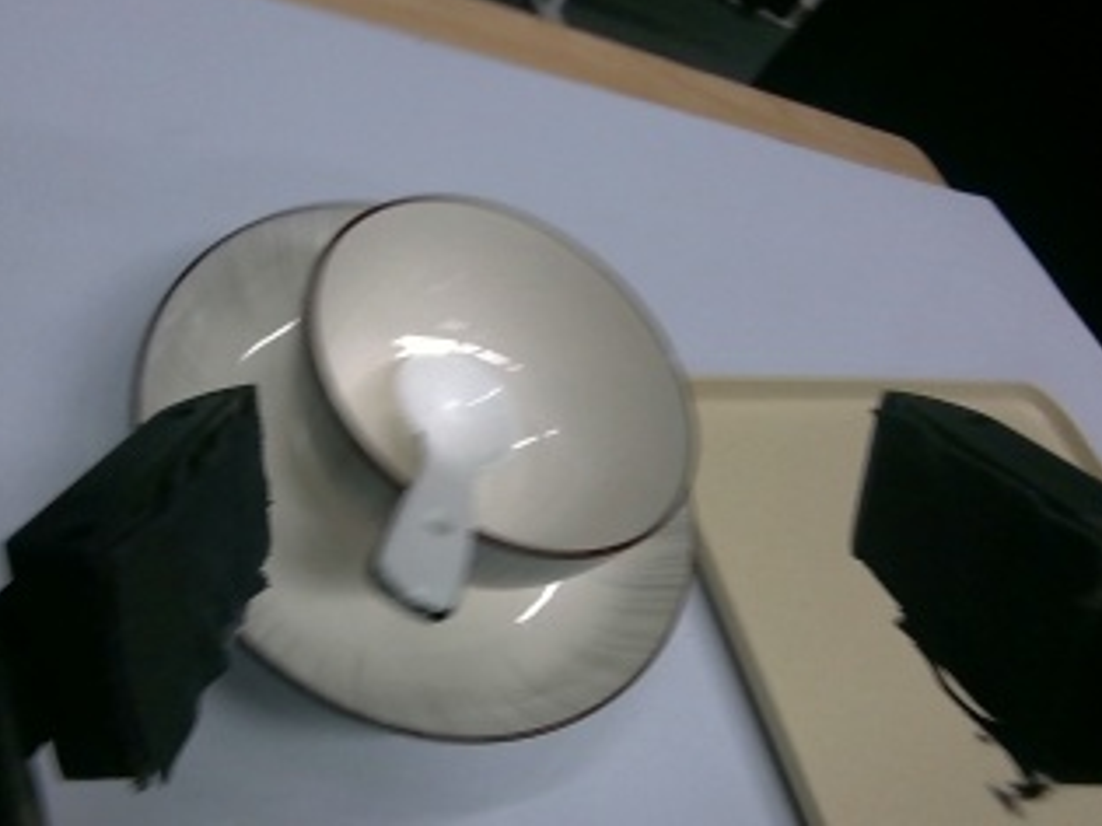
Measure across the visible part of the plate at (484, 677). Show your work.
Real size ~ 16.2 cm
Opposite edges: (168, 295), (600, 704)
Size in the image = sqrt((600 - 168)**2 + (704 - 295)**2) = 595 px
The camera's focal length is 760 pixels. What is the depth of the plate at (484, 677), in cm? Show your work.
Depth = focal length * real size / size in the image = 760 * 16.2 / 595 = 20.7 cm
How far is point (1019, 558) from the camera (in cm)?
7.1
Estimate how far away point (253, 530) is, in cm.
9.0
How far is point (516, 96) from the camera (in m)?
0.40
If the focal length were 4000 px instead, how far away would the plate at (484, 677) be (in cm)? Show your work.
Depth = focal length * real size / size in the image = 4000 * 16.2 / 595 = 108.9 cm
